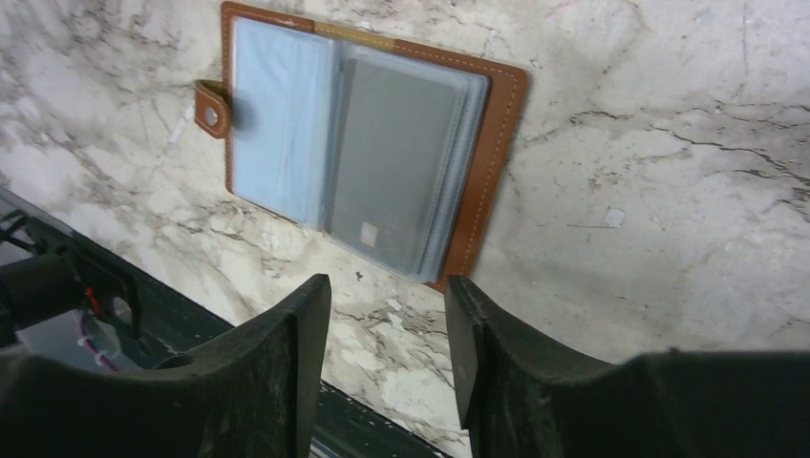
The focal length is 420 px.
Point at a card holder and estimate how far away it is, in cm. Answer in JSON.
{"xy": [364, 119], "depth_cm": 18.0}
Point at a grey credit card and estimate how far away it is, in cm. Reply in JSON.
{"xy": [400, 105], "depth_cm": 17.0}
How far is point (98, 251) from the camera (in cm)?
39.7
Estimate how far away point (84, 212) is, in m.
0.384
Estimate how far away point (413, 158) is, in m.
0.174
